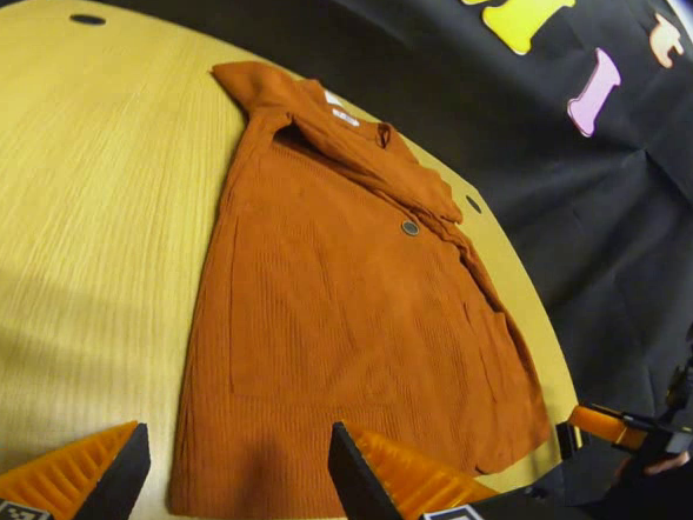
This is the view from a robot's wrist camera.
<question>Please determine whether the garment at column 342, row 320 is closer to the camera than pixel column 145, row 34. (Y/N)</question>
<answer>Y</answer>
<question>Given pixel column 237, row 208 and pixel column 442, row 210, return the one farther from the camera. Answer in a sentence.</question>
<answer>Comparing pixel column 237, row 208 with pixel column 442, row 210, the object at greater depth is pixel column 442, row 210.</answer>
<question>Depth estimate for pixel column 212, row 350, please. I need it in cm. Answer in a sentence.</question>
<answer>Measured from the camera, pixel column 212, row 350 is 17.8 cm away.</answer>
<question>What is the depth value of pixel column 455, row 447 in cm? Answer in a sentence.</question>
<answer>Relative to the camera, pixel column 455, row 447 sits at a depth of 26.5 cm.</answer>
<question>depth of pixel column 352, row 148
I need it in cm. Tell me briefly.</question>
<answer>Pixel column 352, row 148 is at a depth of 43.1 cm.</answer>
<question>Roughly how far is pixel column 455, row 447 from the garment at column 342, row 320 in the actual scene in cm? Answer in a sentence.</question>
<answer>The Euclidean distance from pixel column 455, row 447 to the garment at column 342, row 320 measures 15.6 cm.</answer>
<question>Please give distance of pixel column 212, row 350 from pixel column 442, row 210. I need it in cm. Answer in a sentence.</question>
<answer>The distance separating pixel column 212, row 350 and pixel column 442, row 210 is roughly 44.7 cm.</answer>
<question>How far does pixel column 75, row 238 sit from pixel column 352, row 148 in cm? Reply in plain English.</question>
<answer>Straight-line distance, pixel column 352, row 148 to pixel column 75, row 238: 33.9 cm.</answer>
